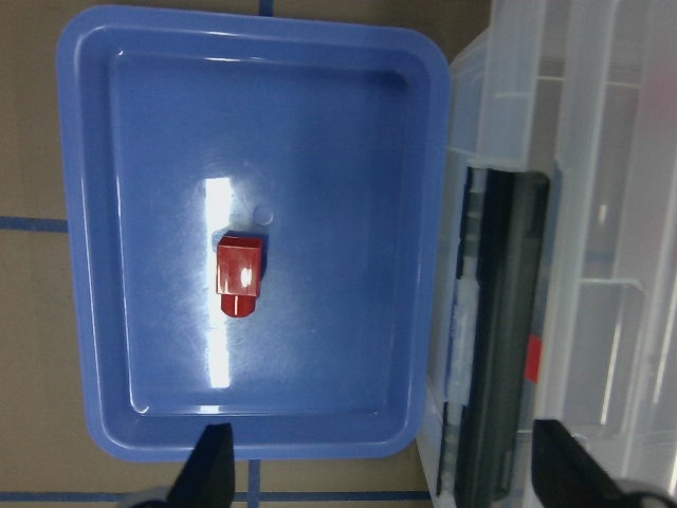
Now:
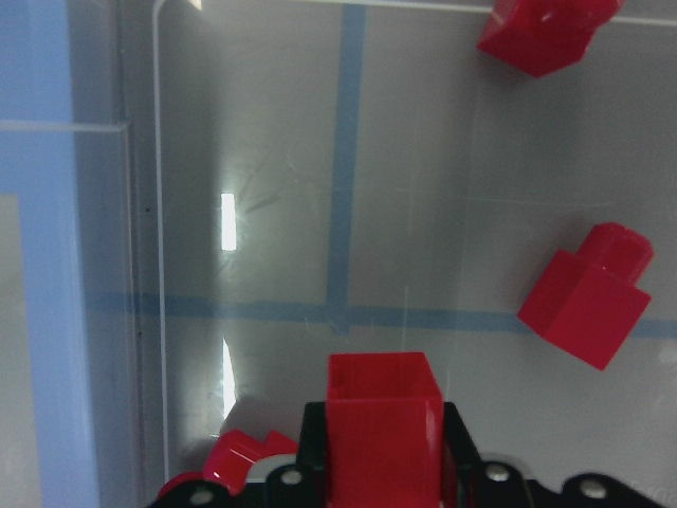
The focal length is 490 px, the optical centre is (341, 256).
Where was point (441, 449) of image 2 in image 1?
on the gripper
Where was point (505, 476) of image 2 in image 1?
on the gripper
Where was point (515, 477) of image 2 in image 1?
on the gripper
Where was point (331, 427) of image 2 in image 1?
moved
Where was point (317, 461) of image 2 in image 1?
on the gripper
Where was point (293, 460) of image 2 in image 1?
on the gripper
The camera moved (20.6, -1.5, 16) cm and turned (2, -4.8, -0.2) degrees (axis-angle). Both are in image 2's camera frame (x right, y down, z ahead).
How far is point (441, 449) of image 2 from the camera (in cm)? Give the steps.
In image 1: it moves with the camera, so can't triangulate
Depth by eye ≈ 13.6 cm
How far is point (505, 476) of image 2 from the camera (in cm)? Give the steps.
In image 1: it moves with the camera, so can't triangulate
Depth by eye ≈ 11.1 cm
